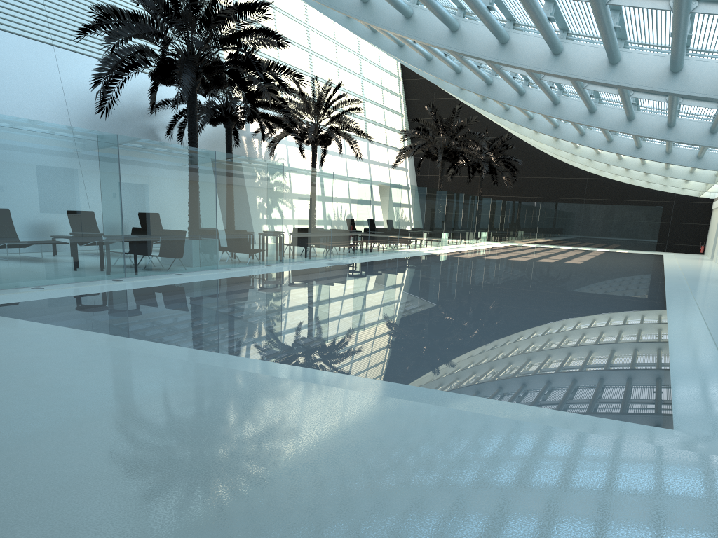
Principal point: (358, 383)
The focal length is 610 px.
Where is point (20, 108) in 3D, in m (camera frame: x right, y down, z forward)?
(-9.16, -7.44, 16.55)

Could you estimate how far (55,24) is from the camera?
58.0ft

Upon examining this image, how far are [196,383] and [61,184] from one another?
7292 millimetres

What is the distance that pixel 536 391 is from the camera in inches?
220

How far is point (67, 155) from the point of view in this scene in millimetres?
10455

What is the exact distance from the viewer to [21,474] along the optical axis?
3.30 m

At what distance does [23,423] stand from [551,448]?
3504 millimetres

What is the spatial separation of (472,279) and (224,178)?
21.5 feet

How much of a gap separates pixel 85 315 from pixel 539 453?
6.57 m

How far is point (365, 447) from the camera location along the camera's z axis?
3.92 m

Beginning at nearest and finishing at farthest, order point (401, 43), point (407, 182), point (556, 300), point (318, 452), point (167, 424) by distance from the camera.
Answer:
point (318, 452), point (167, 424), point (556, 300), point (401, 43), point (407, 182)

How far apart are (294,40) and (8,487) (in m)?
31.5

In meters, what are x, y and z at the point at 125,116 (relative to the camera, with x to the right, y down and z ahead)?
(-7.58, -8.63, 19.80)

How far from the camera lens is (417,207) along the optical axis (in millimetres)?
25592

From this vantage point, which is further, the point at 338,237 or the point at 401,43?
the point at 338,237

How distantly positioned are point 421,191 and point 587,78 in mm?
15703

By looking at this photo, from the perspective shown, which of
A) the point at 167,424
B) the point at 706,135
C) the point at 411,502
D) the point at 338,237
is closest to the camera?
the point at 411,502

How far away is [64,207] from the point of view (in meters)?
10.5

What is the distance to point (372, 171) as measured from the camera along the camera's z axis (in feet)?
121

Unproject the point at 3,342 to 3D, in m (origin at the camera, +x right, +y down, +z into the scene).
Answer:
(-3.65, -0.42, 6.28)

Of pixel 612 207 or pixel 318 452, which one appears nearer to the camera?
pixel 318 452

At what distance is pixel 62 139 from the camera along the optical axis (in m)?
10.3

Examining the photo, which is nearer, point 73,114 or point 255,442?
point 255,442
